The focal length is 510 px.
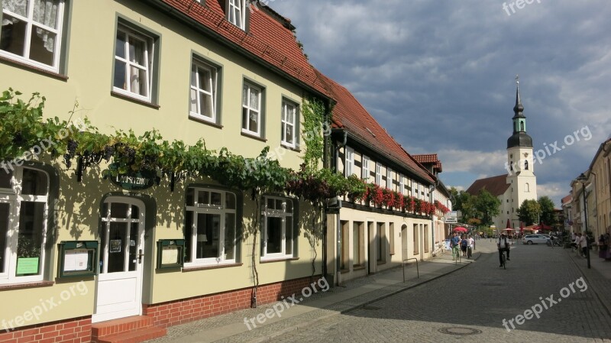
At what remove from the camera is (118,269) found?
9266 millimetres

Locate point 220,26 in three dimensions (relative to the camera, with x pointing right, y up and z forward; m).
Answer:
(-1.99, 3.39, 11.86)

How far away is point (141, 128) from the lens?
31.2 ft

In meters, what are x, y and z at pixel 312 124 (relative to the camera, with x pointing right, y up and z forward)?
(0.22, 1.43, 15.59)

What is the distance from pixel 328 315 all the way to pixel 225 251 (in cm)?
280

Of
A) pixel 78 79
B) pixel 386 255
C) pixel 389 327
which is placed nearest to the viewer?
pixel 78 79

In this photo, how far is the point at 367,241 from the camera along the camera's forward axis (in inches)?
815

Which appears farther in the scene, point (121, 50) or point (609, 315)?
point (609, 315)

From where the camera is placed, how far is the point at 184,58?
10.6 metres

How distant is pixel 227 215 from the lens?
39.7 ft

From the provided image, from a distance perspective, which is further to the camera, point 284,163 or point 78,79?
point 284,163

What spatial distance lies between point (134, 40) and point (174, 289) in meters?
4.90

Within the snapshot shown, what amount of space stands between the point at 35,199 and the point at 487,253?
38873 mm

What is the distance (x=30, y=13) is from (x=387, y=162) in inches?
698

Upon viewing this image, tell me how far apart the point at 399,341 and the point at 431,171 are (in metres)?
28.7

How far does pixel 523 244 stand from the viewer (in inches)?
2549

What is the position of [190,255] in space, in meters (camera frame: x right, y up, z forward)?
(-2.45, -1.79, 10.83)

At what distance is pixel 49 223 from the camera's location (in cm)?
780

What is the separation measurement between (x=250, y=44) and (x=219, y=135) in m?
2.87

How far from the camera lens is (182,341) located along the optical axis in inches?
346

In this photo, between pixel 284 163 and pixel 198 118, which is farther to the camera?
pixel 284 163

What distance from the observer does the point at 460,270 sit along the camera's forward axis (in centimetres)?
2462

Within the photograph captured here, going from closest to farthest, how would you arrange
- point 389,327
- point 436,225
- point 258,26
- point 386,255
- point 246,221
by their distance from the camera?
1. point 389,327
2. point 246,221
3. point 258,26
4. point 386,255
5. point 436,225
